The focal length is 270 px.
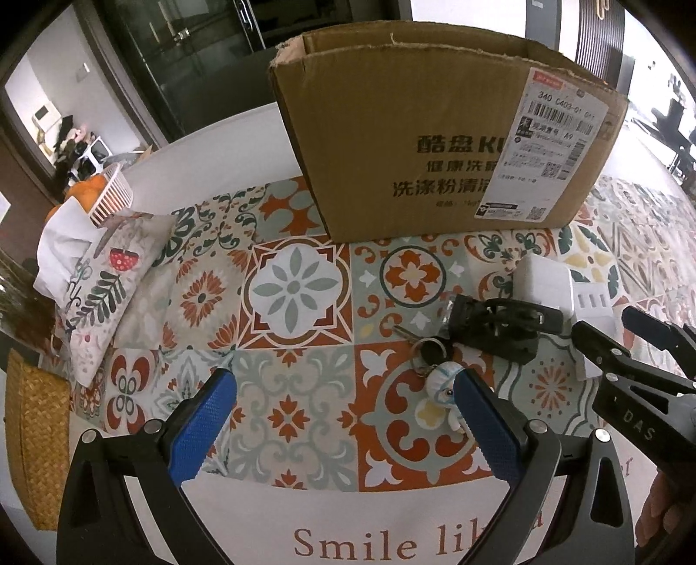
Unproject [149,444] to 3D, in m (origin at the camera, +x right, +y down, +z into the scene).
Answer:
(-0.058, 0.044, 0.054)

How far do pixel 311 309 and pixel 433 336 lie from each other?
0.296 ft

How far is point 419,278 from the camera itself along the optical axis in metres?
0.197

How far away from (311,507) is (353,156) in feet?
0.730

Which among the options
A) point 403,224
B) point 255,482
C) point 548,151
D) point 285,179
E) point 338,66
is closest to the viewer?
point 338,66

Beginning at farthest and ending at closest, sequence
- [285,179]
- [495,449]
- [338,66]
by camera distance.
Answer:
[285,179] → [338,66] → [495,449]

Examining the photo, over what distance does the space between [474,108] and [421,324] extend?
14.2 centimetres

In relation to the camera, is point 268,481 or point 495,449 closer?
point 495,449

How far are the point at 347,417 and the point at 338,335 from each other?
0.057 meters

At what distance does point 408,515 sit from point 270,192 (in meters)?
0.321

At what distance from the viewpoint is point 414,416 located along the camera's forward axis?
154 mm

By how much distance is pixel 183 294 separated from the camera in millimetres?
232

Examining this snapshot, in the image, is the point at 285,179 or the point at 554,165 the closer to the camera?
the point at 554,165

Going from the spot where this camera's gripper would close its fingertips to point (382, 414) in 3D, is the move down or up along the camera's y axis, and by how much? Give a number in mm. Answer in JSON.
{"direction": "down", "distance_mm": 41}

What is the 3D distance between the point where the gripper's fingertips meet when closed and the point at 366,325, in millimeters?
60

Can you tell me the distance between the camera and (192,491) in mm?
145

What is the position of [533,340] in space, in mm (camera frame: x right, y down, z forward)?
(119, 29, 138)

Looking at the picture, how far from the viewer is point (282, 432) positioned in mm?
162

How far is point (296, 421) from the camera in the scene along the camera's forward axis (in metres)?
0.164

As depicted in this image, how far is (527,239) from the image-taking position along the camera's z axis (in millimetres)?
195

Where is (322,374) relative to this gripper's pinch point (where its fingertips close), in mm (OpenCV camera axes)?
(-15, 19, 46)

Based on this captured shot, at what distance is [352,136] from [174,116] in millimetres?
1762

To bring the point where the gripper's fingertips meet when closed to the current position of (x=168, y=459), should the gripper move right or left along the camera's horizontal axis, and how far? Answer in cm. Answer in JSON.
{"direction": "left", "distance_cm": 5.0}

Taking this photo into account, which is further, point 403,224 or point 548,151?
point 403,224

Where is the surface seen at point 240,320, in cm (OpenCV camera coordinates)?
(-8.5, 2.1, 20.6)

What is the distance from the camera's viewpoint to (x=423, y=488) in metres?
0.130

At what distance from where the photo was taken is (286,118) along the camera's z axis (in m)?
0.118
